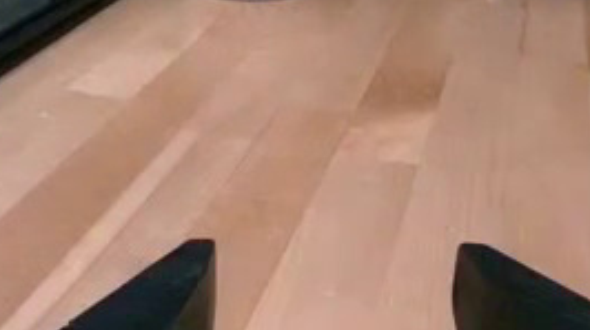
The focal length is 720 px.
Given 0.3 metres, is the surface at 444,156 nearer the camera than that?
no
Given 0.98 metres, is the surface at 85,98 nearer the camera than that?
yes
Given 0.22 metres, is the surface at 393,255 nearer the camera than that?
no
Given 0.6 metres, is the surface at 313,238 nearer the camera than that?
yes
